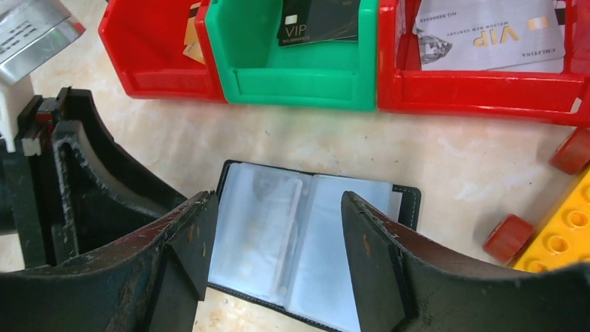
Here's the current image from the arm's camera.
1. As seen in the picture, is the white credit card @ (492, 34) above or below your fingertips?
above
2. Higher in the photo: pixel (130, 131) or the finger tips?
pixel (130, 131)
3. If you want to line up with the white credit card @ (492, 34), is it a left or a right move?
right
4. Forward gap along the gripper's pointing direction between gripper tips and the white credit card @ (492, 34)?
129 millimeters
